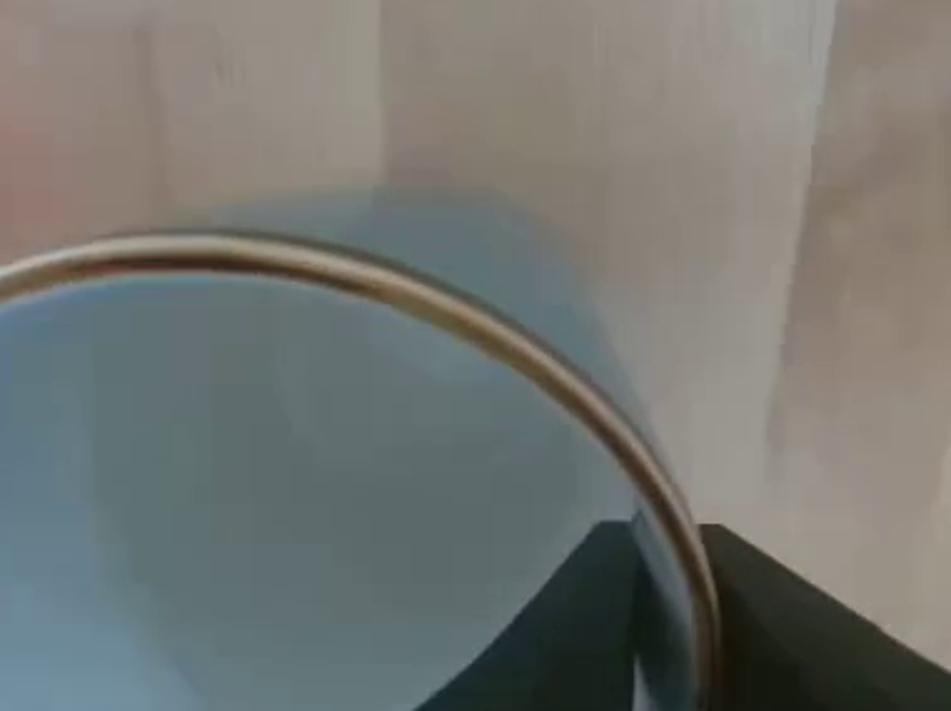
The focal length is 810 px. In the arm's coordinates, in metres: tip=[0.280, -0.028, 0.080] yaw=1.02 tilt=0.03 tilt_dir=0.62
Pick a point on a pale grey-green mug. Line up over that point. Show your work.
Pale grey-green mug: at (200, 535)
Where the gripper would land: (652, 572)
Error right in the picture ~ -0.082 m
Error up in the picture ~ -0.017 m (measured in the arm's xy plane; from this camera angle, the point appears above the landing spot)
Picture right, in the arm's axes = (cos(yaw), sin(yaw)) = (cos(1.02), sin(1.02)) = (0.523, 0.852)
Picture up, in the arm's axes = (-sin(yaw), cos(yaw)) = (-0.852, 0.523)
Move = error right * picture right + error up * picture up = -0.082 * (0.523, 0.852) + (-0.017) * (-0.852, 0.523) = (-0.028, -0.079) m
Goal = tip + move = (0.280, -0.028) + (-0.028, -0.079) = (0.252, -0.107) m
Distance to move = sqrt((-0.028)**2 + (-0.079)**2) = 0.084 m
Lined up before the move (within 0.02 m)? 0.084 >= 0.02, so no
